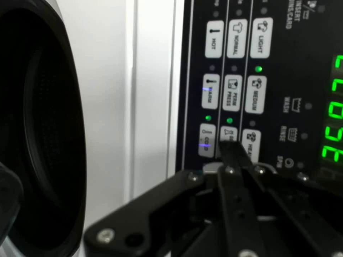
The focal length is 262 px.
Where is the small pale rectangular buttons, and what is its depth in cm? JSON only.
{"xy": [233, 93], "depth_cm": 18.6}
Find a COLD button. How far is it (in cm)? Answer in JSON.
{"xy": [206, 140], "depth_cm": 20.0}
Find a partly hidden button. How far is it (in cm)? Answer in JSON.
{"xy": [254, 142], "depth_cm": 18.1}
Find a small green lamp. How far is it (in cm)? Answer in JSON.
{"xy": [229, 120], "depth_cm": 18.9}
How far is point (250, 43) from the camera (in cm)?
17.7
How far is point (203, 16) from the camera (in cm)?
19.2
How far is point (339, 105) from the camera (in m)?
0.153
